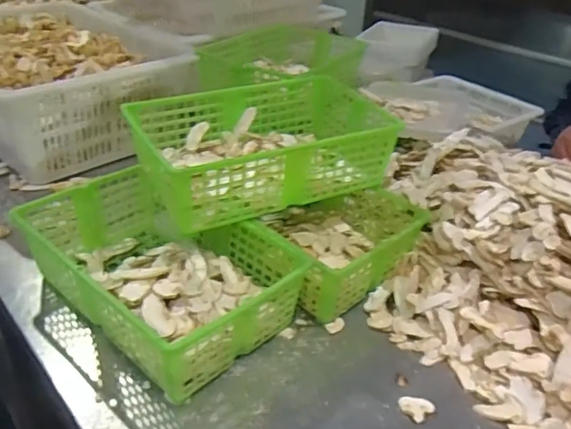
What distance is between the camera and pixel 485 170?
79.3cm

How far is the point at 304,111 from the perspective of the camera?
0.89 metres

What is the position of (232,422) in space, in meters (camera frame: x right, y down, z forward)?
(-0.056, 0.221, 0.568)

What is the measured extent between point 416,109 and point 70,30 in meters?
0.73

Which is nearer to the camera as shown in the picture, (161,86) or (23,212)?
(23,212)

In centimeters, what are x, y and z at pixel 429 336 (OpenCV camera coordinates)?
(18.3, 15.6, 68.0)

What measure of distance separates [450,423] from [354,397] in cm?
10.9

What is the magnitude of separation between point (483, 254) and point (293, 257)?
0.24m

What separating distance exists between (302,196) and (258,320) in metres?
0.19

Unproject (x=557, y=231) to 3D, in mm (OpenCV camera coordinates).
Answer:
(342, 22, 669)

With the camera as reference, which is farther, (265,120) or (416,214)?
(265,120)

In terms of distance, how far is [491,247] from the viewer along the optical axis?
67.8cm

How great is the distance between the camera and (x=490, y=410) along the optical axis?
60.0cm

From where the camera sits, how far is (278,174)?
69.5 centimetres

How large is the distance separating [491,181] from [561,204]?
98 millimetres

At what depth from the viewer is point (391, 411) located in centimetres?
59.4

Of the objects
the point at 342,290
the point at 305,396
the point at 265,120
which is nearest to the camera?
the point at 305,396

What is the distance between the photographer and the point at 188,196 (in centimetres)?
64.1

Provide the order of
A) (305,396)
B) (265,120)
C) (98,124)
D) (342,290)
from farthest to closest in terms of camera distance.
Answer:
(98,124) → (265,120) → (342,290) → (305,396)

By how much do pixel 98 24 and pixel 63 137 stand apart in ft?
1.31

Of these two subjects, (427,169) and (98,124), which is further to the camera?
(98,124)

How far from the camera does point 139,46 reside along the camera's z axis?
43.05 inches

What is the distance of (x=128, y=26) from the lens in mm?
1190
